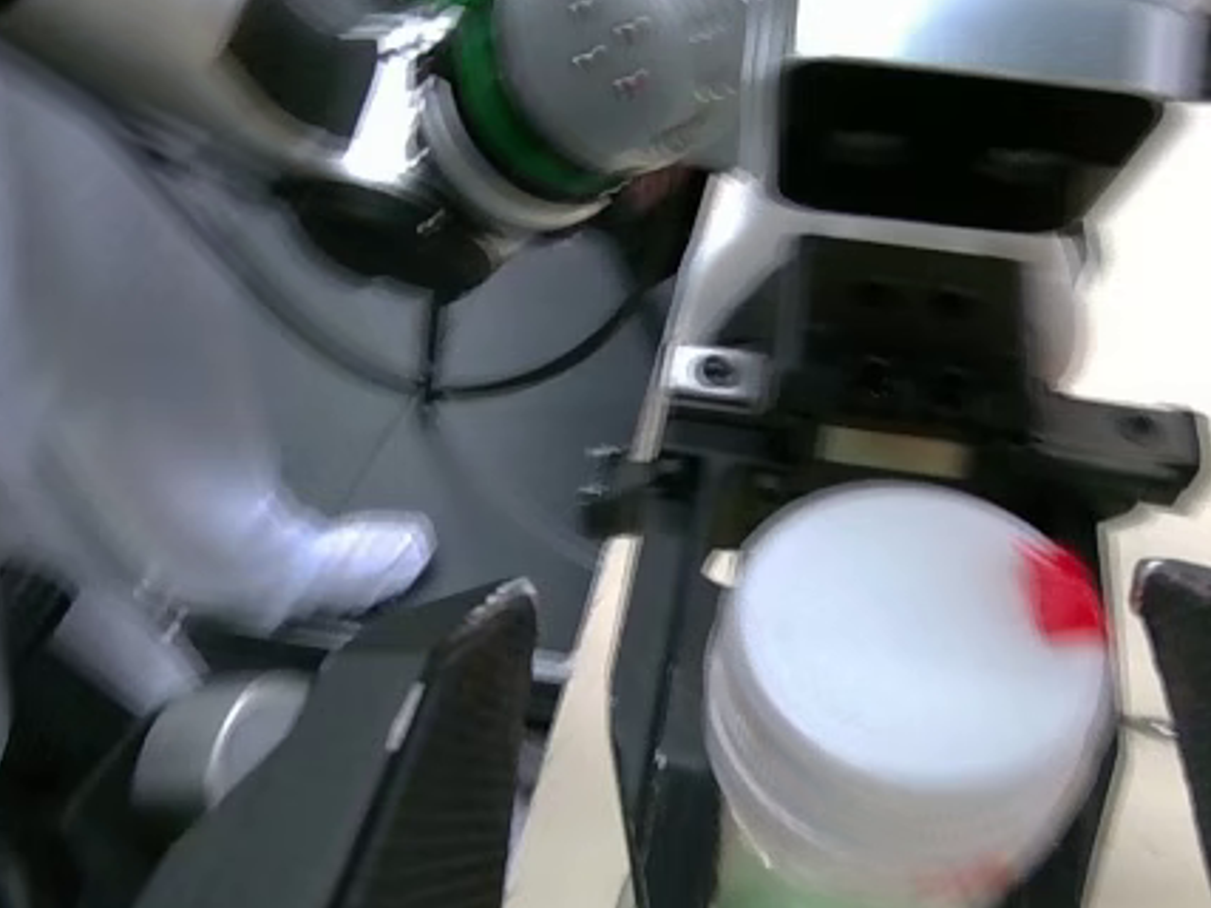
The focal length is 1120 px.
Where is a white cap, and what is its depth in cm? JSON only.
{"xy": [908, 688], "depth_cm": 9.3}
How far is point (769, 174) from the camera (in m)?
0.128
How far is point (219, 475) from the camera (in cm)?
101.1
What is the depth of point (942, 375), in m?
0.149
